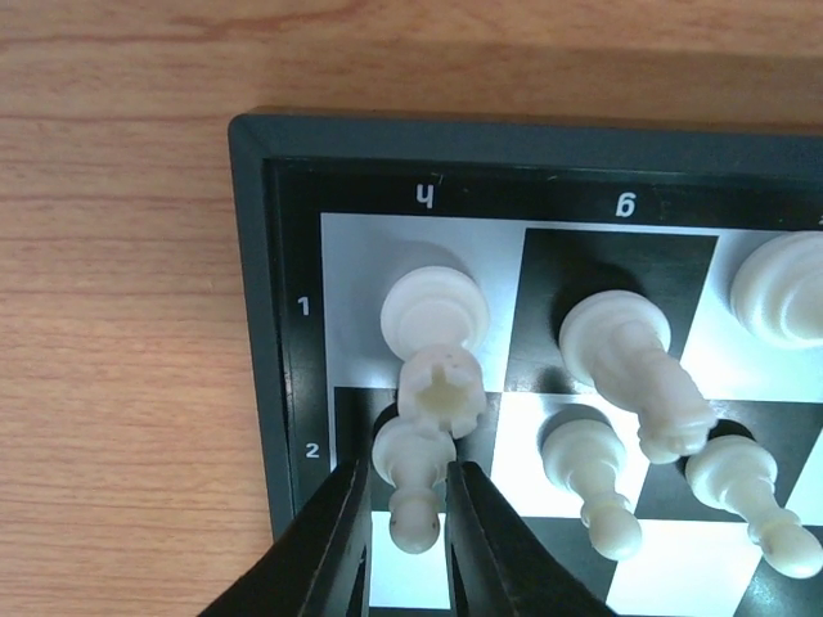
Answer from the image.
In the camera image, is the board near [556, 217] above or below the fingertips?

above

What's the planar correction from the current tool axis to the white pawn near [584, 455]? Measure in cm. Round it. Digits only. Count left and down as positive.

[-3, -1]

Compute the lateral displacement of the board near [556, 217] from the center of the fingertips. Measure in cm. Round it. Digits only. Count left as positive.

-2

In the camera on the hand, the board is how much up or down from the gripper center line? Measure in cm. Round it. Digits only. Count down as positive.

-5

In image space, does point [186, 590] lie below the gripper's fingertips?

yes

